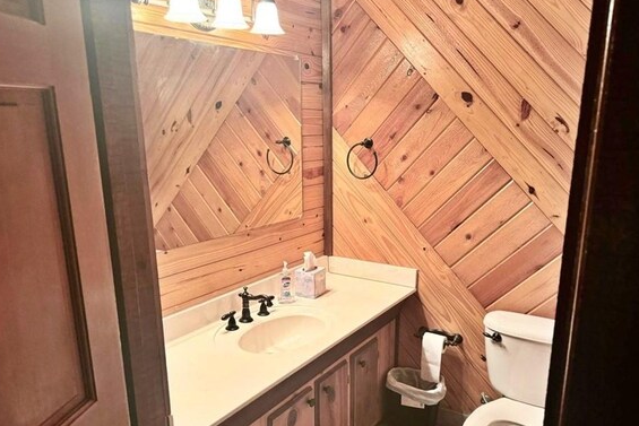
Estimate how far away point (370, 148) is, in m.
2.561
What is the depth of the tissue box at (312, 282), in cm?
241.0
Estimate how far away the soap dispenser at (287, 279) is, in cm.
236.5
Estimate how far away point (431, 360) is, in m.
2.428
